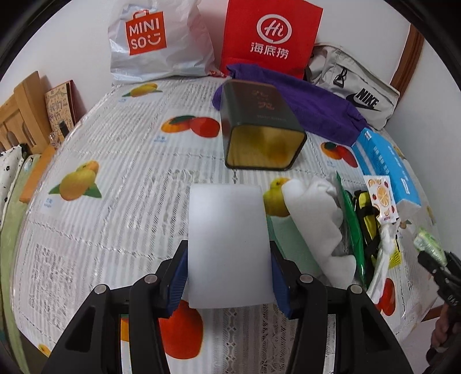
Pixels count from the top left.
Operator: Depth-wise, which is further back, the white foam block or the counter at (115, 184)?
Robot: the counter
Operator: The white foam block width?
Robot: roughly 4.8 centimetres
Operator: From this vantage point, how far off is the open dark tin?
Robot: roughly 15.4 centimetres
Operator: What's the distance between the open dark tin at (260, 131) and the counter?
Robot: roughly 16.2 centimetres
